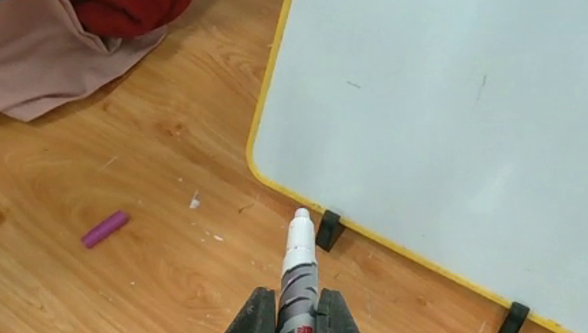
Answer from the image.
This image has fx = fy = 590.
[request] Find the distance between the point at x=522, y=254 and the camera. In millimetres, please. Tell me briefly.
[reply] The point at x=522, y=254 lies at roughly 404 millimetres from the camera.
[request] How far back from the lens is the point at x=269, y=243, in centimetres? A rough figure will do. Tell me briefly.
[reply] From the lens, the point at x=269, y=243 is about 49 centimetres away.
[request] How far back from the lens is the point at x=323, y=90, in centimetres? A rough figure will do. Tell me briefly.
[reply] The z-distance from the camera to the point at x=323, y=90 is 44 centimetres.
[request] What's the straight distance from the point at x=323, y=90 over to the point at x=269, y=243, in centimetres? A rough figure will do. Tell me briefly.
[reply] Straight-line distance, the point at x=323, y=90 to the point at x=269, y=243: 14 centimetres.
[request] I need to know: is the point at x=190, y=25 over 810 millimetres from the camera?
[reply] no
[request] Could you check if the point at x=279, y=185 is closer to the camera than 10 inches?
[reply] no
